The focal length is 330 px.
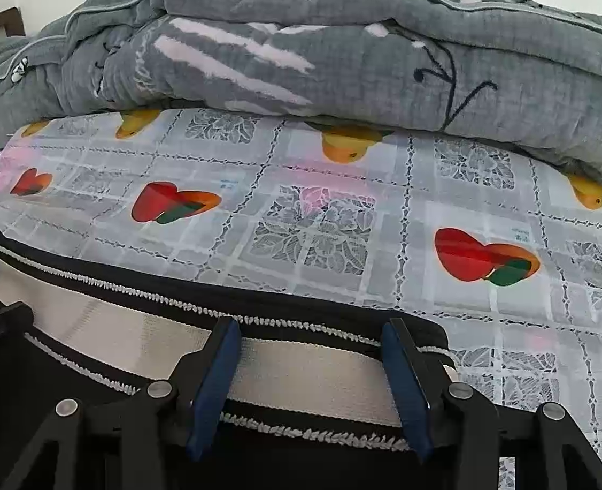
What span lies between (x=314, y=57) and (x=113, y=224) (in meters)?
0.215

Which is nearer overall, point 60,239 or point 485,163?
point 60,239

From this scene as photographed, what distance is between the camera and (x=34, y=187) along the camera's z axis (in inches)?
11.80

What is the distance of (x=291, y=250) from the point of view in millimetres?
217

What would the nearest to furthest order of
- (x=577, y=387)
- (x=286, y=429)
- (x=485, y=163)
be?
(x=286, y=429) < (x=577, y=387) < (x=485, y=163)

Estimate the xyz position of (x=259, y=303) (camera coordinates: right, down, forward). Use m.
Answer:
(-0.017, 0.023, 0.129)

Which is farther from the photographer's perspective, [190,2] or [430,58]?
[190,2]

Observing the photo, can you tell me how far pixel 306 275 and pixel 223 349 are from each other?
108 mm

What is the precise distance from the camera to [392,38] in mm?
224

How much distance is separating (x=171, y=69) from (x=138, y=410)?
317mm

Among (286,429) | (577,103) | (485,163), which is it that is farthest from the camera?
(485,163)

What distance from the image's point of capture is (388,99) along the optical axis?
0.244 m

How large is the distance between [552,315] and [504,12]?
0.787ft

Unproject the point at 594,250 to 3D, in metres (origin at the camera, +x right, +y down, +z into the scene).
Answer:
(0.248, 0.005, 0.197)

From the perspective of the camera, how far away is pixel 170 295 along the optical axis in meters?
0.134

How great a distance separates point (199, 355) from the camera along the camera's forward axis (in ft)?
0.303

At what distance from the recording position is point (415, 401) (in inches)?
3.08

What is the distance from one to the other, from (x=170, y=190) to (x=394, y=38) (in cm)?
22.8

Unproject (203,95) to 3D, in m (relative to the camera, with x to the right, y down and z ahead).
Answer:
(-0.097, -0.148, 0.294)

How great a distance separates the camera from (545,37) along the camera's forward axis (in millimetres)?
169

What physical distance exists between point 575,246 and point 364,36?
9.73 inches

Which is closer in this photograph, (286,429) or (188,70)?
(286,429)

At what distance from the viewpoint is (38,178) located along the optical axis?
0.311 m
